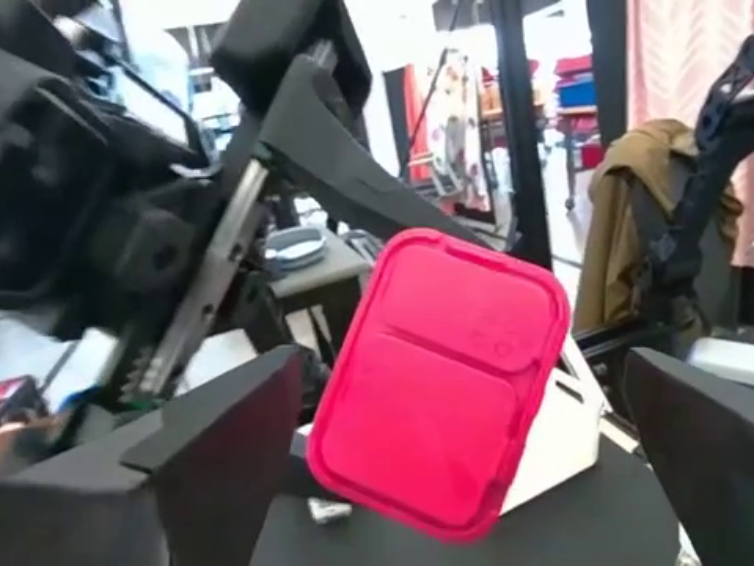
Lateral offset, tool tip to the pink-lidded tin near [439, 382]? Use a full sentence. Measured left/right from the fingertips, the pink-lidded tin near [439, 382] sits 6 millimeters to the left.
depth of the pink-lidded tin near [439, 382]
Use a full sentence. From the viewpoint of this photo, the pink-lidded tin near [439, 382] is 115 millimeters away.
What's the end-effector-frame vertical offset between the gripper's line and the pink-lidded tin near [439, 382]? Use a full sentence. For the arm to point straight at the pink-lidded tin near [439, 382], its up/down shift in the gripper's own frame is 4 millimeters down.
